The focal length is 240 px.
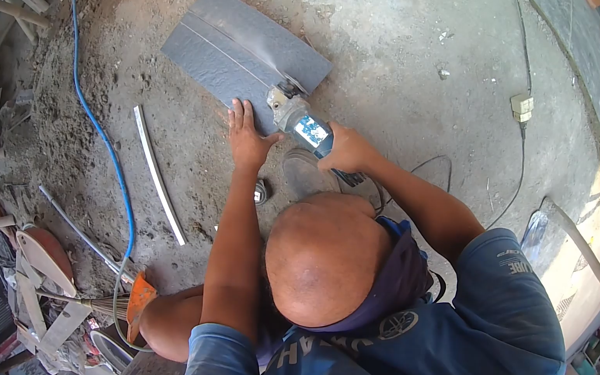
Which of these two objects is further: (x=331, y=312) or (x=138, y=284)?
(x=138, y=284)

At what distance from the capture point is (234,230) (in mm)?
360

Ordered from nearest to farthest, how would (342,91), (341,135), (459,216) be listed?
(459,216), (341,135), (342,91)

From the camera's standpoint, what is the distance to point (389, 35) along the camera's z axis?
0.48 metres

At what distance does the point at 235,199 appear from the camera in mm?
395

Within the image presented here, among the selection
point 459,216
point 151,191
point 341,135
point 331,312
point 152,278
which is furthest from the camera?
point 152,278

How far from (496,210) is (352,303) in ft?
2.43

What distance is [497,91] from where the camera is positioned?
0.47 metres

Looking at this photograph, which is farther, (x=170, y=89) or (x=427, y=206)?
(x=170, y=89)

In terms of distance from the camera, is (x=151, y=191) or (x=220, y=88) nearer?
(x=220, y=88)

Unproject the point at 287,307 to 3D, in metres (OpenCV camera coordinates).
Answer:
(-0.011, 0.102, 0.186)

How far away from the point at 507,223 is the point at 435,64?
60.5 cm

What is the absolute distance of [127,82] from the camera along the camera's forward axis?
0.61m

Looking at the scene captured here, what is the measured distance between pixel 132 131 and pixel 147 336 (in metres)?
0.67

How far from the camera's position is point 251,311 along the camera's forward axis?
0.32 m

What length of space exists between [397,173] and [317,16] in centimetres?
44.3

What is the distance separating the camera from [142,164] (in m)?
0.68

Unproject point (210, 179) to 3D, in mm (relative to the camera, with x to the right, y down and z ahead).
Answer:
(-263, -21, 667)

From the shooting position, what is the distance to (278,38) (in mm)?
454

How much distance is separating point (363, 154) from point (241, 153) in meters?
0.23

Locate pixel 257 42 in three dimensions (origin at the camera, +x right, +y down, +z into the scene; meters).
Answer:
(-0.098, -0.322, 0.459)

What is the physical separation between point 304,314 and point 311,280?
3.4 cm

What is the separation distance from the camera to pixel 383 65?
512 mm
